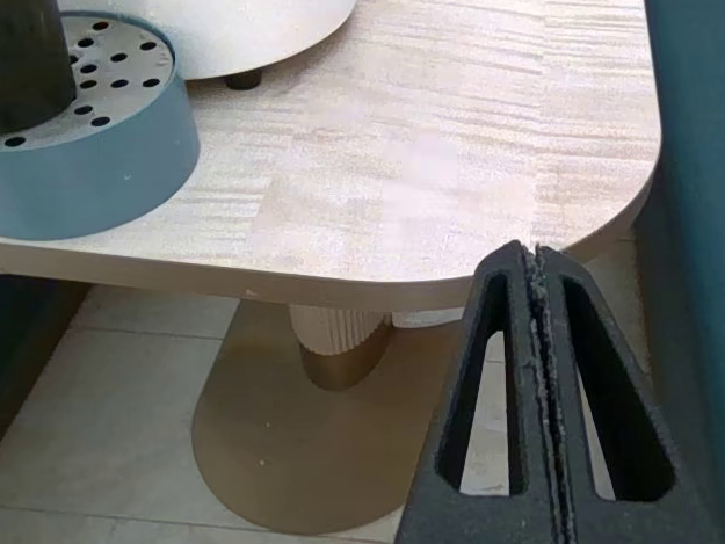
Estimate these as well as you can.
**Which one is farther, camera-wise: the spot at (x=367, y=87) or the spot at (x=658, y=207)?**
the spot at (x=658, y=207)

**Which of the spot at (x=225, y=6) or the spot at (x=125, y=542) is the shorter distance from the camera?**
the spot at (x=225, y=6)

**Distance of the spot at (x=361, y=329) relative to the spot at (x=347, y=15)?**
662 mm

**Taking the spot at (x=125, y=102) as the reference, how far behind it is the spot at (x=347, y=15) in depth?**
115 mm

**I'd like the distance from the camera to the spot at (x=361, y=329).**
1081 mm

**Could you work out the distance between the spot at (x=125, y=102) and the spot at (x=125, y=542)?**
798 mm

